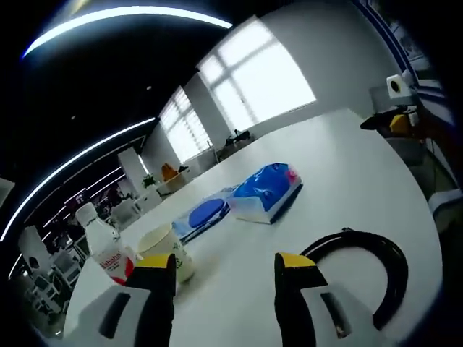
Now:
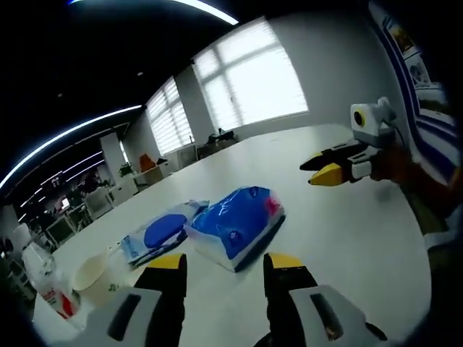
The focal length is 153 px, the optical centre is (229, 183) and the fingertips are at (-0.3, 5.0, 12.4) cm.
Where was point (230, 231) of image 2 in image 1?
[264, 191]
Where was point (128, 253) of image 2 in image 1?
[176, 234]
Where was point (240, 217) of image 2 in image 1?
[270, 182]
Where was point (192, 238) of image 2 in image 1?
[235, 207]
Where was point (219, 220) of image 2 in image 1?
[256, 184]
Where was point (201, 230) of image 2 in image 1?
[242, 196]
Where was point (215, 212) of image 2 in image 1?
[252, 181]
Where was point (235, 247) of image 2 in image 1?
[269, 201]
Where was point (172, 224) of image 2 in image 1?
[212, 206]
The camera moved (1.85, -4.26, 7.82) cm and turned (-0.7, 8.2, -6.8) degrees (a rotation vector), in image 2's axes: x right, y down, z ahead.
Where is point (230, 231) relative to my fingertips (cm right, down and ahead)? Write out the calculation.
In image 1: (264, 191)
Lens distortion: small
Corrected for the turn = (264, 191) rotated by (0.7, -8.2, 6.8) degrees = (241, 192)
Parallax in y = 192 - 231 = -39 px
Pixels from centre = 192 - 183 = 9 px
Depth = (focal length × move down - pixels from centre × move ahead) / parallax = (153 × (-4.26) - 9 × 7.82) / (-39) = (-651.78 - 70.38) / (-39) = -722.16 / (-39) = 18.5 cm
Right of the camera ≈ 0.1 cm
Down from the camera ≈ 6.0 cm
From the fingertips = (right, down, depth) - fingertips = (0.1, 6.0, 18.5) - (-0.3, 5.0, 12.4) = (0.4, 1.0, 6.1) cm
Between the fingers? no
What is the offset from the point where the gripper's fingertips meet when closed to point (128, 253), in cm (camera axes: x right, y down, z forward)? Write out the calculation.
In image 1: (176, 234)
Lens distortion: too large to triangulate
Depth by eye ≈ 24.0 cm
Right of the camera ≈ -20.7 cm
Down from the camera ≈ 14.3 cm
From the fingertips = (right, down, depth) - fingertips = (-20.7, 14.3, 24.0) - (-0.3, 5.0, 12.4) = (-20.4, 9.3, 11.6) cm
Between the fingers? no
